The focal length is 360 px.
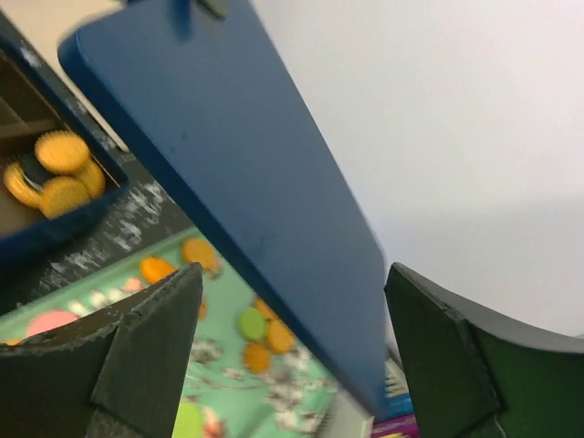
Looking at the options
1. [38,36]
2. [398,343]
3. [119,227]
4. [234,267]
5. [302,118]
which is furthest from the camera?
[38,36]

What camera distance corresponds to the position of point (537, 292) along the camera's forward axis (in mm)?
609

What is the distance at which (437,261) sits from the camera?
65.7 cm

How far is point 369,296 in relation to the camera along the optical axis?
0.358 meters

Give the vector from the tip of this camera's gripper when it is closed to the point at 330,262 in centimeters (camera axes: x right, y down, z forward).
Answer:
(3.1, 1.3, 14.9)

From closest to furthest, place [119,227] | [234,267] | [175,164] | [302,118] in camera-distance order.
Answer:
1. [175,164]
2. [234,267]
3. [302,118]
4. [119,227]

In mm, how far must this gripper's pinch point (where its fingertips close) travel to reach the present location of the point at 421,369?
63

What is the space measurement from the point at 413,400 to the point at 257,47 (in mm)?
263

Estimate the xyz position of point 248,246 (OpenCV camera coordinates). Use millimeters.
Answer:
(-27, 14, 204)

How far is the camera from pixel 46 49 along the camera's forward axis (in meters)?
0.516

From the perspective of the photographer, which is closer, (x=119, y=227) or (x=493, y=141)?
(x=119, y=227)

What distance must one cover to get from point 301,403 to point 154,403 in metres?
0.431

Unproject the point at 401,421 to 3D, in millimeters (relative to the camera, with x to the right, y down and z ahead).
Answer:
(128, 241, 430)

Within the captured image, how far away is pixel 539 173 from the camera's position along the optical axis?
0.537 m

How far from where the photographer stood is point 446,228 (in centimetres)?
62.6

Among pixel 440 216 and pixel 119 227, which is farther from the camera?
pixel 440 216

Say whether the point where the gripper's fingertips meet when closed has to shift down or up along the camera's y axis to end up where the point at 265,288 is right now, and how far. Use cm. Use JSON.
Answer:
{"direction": "down", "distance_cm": 2.0}

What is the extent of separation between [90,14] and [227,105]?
59.4 cm

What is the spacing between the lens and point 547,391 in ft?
0.176

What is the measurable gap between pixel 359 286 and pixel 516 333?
27.3 cm

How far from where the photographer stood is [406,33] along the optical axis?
531 mm

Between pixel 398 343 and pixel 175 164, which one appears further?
pixel 175 164

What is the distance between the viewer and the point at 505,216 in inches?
22.89

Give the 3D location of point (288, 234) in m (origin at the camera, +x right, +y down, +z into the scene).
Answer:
(-0.005, 0.008, 0.248)

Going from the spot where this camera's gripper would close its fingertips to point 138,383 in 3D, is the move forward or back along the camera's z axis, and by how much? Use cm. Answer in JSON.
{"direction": "back", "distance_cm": 5.9}

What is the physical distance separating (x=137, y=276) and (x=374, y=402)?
28.9 cm

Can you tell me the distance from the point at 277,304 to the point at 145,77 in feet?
0.475
